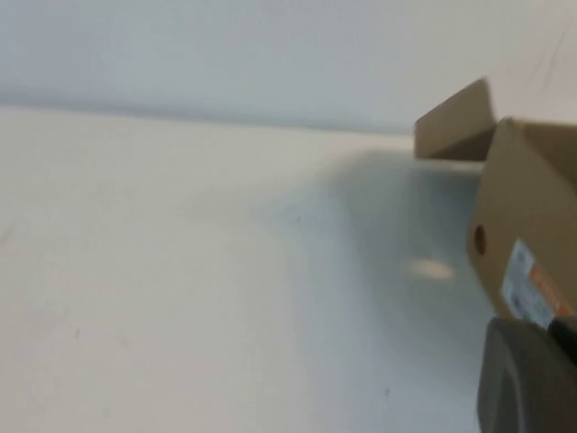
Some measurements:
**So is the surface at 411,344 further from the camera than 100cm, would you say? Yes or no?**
no

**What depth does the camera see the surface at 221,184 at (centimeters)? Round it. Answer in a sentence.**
The surface at 221,184 has a depth from the camera of 63cm.

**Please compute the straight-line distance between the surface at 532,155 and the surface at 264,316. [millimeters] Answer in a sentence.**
Measured point to point, the surface at 532,155 and the surface at 264,316 are 215mm apart.

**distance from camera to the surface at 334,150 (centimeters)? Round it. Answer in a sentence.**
The distance between the lens and the surface at 334,150 is 73cm.

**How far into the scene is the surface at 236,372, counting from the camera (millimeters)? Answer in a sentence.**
From the viewpoint of this photo, the surface at 236,372 is 409mm away.

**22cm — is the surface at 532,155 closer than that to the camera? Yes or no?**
no

